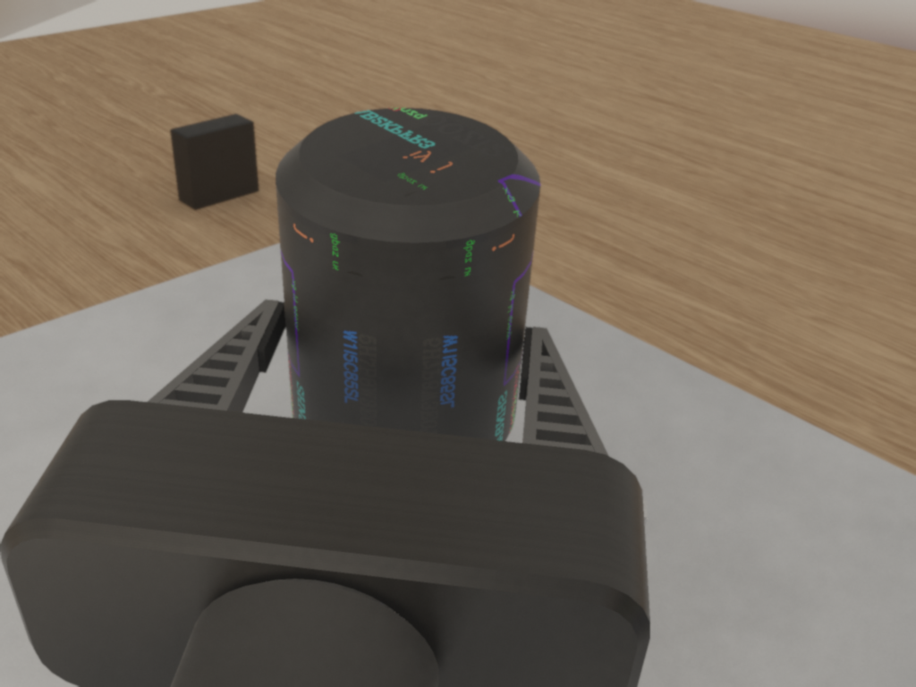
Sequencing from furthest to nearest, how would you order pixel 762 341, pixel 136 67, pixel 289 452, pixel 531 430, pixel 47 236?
pixel 136 67
pixel 47 236
pixel 762 341
pixel 531 430
pixel 289 452

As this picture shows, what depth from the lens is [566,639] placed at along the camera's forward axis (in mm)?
171

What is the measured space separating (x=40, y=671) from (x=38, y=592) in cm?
14.7

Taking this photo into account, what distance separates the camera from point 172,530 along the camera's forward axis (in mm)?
170

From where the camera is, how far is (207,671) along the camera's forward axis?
0.155 meters

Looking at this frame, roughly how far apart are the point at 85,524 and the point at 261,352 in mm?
84

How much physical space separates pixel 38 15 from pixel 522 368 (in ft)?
15.271

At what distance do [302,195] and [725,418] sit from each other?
26.9 cm

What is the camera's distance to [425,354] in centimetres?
23.4

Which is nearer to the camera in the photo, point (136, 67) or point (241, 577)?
point (241, 577)

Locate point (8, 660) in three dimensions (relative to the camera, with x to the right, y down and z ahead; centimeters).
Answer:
(-14.2, 10.0, 30.9)

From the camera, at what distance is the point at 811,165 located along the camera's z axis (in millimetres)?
3142

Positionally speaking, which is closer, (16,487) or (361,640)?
(361,640)

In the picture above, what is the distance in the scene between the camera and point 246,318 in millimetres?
257

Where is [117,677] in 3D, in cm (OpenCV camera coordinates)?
(-6.7, 6.6, 19.4)

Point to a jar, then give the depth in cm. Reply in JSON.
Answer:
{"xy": [407, 271], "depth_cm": 21.9}

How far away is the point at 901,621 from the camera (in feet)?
1.101

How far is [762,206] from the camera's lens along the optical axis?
2.844 meters
